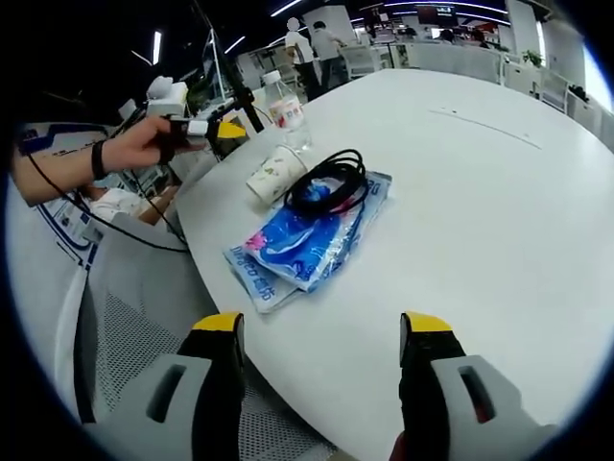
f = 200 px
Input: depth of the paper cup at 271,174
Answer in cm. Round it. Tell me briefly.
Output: 28 cm, roughly.
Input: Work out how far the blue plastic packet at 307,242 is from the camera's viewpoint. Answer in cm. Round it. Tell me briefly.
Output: Estimated at 22 cm.
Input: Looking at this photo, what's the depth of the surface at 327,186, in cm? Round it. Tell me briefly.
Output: Depth: 25 cm.
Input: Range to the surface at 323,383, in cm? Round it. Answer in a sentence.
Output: Its depth is about 14 cm.
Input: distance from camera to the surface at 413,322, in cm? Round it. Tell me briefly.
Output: Estimated at 9 cm.
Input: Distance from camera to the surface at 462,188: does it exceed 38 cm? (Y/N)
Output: N
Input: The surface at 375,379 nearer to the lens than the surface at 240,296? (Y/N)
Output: Y
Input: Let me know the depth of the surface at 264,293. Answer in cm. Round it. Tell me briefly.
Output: About 20 cm from the camera.
